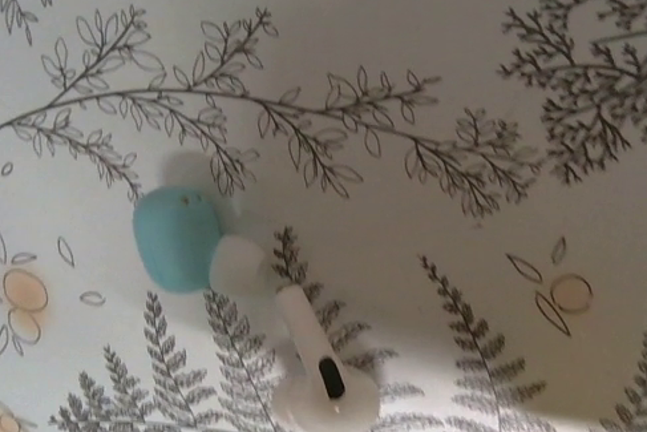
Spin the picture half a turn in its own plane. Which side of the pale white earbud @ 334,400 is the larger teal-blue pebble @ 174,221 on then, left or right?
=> Right.
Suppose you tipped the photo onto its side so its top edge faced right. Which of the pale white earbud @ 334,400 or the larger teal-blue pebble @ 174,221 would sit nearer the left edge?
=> The pale white earbud.
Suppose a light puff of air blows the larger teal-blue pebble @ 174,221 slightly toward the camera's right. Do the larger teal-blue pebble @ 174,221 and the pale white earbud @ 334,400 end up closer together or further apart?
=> Closer together.
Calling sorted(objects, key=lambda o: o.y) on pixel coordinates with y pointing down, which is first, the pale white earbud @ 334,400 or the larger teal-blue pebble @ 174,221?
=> The larger teal-blue pebble.
